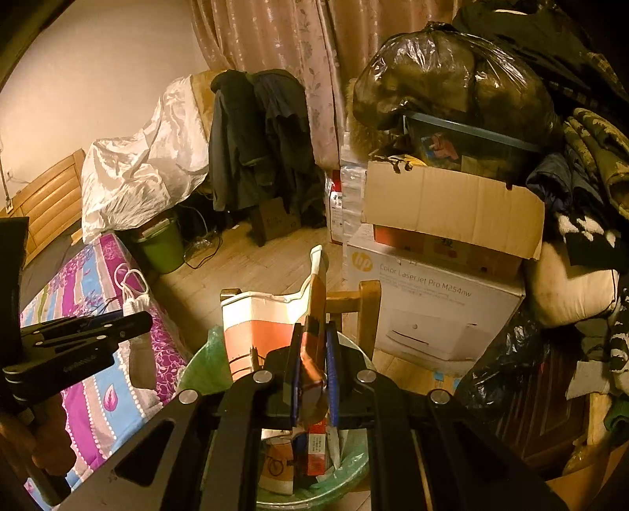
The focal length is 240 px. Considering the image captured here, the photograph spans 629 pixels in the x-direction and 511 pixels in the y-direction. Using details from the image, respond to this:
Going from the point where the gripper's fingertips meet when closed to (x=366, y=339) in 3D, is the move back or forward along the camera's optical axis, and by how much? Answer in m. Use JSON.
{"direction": "forward", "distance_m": 0.271}

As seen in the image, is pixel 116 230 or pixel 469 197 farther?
pixel 116 230

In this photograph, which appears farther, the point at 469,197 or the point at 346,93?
the point at 346,93

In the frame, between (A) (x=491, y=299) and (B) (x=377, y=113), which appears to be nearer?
(B) (x=377, y=113)

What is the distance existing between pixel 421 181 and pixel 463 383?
1.815 ft

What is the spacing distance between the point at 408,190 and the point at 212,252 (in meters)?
1.36

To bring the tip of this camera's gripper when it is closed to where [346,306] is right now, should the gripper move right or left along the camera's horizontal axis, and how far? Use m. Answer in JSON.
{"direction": "right", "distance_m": 0.048}

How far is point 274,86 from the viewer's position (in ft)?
2.88

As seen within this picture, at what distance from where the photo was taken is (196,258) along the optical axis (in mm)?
1454

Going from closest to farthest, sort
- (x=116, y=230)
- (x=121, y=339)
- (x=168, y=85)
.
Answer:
1. (x=121, y=339)
2. (x=116, y=230)
3. (x=168, y=85)

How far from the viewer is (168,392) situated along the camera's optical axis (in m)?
0.28

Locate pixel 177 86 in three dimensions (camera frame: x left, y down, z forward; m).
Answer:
(1.032, -1.367, 1.200)

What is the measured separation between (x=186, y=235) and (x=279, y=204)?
0.67m

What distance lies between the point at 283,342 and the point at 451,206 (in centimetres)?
40.8

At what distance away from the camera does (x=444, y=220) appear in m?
0.40

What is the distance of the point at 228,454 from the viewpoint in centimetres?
4.1

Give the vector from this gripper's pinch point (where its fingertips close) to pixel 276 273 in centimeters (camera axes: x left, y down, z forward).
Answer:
(20.1, -0.8, 114.7)

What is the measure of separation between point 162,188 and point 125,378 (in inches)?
46.75

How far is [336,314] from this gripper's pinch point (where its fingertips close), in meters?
0.26

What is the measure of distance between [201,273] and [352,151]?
1.07 m

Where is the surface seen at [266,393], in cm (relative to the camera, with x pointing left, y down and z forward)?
(1.6, 4.1, 7.0)

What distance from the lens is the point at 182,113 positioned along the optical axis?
1.18 meters

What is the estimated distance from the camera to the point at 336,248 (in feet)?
4.57

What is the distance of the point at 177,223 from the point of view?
52.83 inches

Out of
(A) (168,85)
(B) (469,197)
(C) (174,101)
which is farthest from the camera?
(A) (168,85)

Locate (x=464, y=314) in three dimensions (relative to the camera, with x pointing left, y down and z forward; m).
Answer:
(-0.392, 0.120, 0.538)

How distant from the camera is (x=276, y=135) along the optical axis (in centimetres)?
98.6
